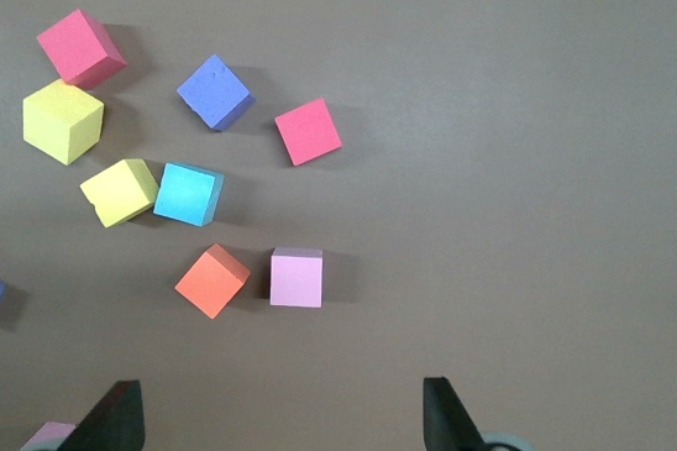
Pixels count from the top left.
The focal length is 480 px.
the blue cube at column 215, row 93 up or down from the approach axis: up
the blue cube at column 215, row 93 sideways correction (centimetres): 9.7 to the left
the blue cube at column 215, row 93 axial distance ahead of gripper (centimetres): 39.2
